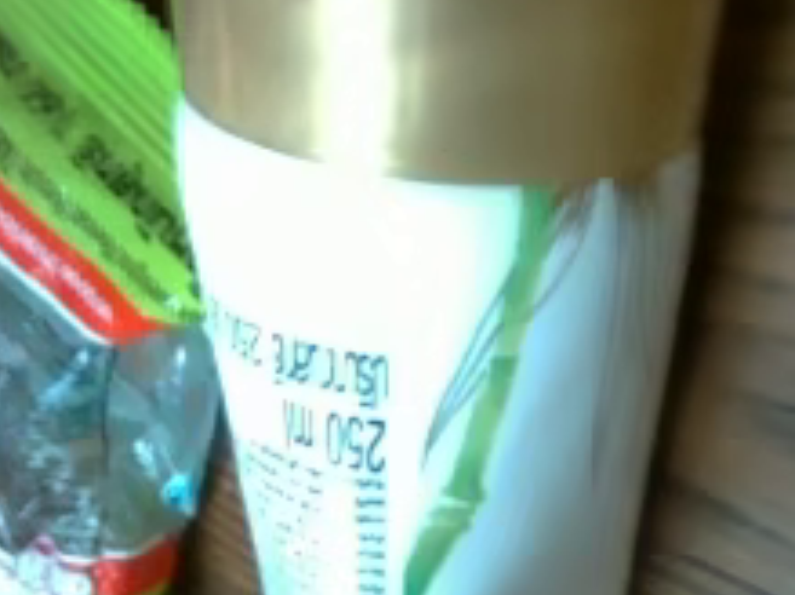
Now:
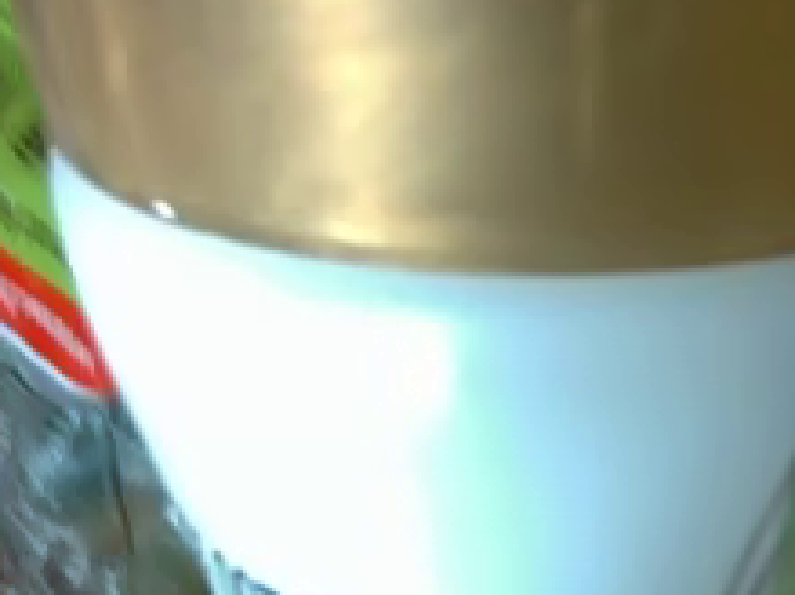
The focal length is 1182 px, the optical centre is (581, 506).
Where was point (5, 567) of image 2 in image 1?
out of view
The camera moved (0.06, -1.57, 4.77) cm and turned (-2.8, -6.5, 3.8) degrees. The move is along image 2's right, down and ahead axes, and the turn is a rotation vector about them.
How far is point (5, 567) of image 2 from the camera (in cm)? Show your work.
Match in image 1: out of view, so can't triangulate
Depth by eye ≈ 14.9 cm
